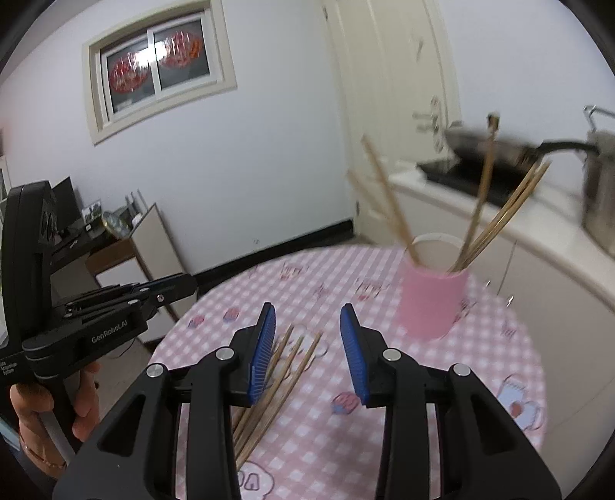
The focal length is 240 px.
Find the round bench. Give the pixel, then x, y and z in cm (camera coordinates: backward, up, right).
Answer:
(359, 449), at (-16.3, -18.8, 5.0)

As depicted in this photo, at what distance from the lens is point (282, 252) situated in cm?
178.4

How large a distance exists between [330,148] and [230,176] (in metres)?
0.715

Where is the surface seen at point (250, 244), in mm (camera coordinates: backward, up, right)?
(-1677, 51, -396)

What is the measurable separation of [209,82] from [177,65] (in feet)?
0.918

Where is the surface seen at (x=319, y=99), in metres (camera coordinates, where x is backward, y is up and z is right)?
(-1.370, 1.021, 0.091)

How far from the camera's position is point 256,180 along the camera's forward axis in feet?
4.900

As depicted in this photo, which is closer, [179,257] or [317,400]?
[317,400]

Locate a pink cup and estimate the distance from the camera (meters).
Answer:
[432, 294], 0.215 meters

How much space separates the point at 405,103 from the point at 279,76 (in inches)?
32.37

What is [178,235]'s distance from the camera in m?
1.438

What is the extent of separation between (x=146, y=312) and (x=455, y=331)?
0.327 m

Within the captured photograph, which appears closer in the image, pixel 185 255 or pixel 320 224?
pixel 185 255

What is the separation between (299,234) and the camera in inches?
70.45

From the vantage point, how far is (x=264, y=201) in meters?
1.577

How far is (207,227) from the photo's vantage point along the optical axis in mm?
1503

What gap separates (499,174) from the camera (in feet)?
1.338

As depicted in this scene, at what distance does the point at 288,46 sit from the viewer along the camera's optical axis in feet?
3.699

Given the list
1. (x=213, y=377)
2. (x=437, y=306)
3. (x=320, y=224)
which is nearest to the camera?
(x=213, y=377)
